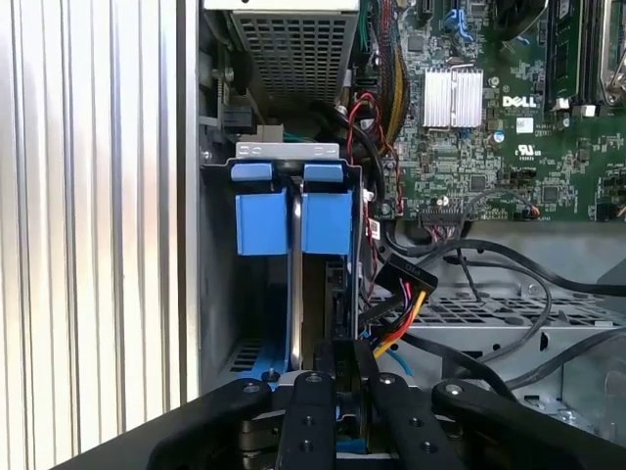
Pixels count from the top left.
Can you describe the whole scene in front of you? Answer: I'm looking down into an opened desktop computer, with a green circuit board at the upper right and a bay with blue plastic parts near the middle. Black cables and red, orange and yellow wires run through the case, and my black gripper reaches in from the bottom. A ribbed, silvery surface fills the left side.
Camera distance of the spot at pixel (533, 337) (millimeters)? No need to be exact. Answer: The camera is separated from the spot at pixel (533, 337) by 226 millimetres.
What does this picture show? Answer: It shows my black gripper reaching into an open Dell computer case with a green circuit board, blue plastic parts and loose cables.
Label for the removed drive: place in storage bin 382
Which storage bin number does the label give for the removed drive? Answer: Bin 382
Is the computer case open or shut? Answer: The computer case is open, with its insides exposed.
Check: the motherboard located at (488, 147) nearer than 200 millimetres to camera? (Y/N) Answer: N
